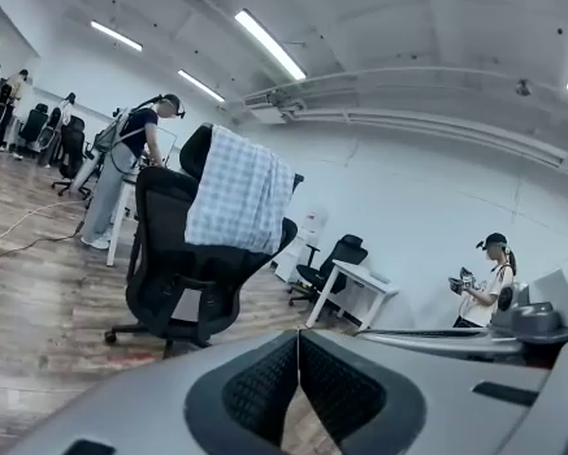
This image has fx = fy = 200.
Question: whether the surface at (311, 271) is farther from the viewer than the surface at (258, 268)
Format: JSON
Answer: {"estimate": true}

Question: What's the length of the vector from the surface at (328, 143) to the surface at (354, 85), in feet? Format: JSON
Answer: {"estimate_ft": 3.6}

Question: What depth does the camera see the surface at (328, 143) at, in feet? Format: JSON
Answer: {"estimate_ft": 10.9}

Question: Who's closer to the camera, the surface at (338, 95) or the surface at (319, 61)? Format: JSON
Answer: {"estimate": "surface at (319, 61)"}

Question: If I drew a straight line from the surface at (278, 263) to the surface at (319, 61), how long would it be, in feet? Format: JSON
Answer: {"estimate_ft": 11.3}

Question: Range to the surface at (278, 263), in feet? Format: JSON
Answer: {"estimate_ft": 10.6}

Question: Estimate the distance from the camera to the surface at (354, 85). Measure in feet. Format: JSON
Answer: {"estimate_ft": 8.8}

Question: distance between the surface at (338, 95) and the surface at (311, 271), in feet? Format: JSON
Answer: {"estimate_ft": 10.3}

